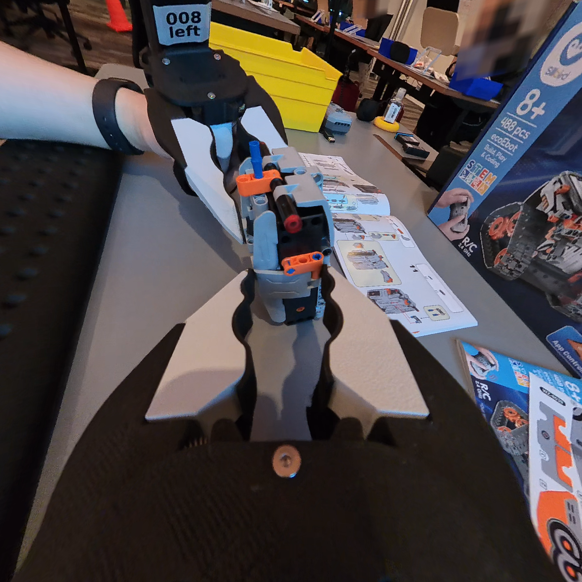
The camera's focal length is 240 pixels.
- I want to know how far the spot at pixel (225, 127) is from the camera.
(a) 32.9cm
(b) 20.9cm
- (b)
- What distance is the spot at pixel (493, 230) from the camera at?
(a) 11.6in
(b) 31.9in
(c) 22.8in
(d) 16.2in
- (a)
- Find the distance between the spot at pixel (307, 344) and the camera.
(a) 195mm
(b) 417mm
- (a)
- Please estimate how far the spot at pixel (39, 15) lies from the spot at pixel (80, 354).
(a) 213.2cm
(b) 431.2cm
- (b)
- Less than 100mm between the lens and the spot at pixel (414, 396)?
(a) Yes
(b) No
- (a)
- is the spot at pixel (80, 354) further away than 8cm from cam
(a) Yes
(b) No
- (a)
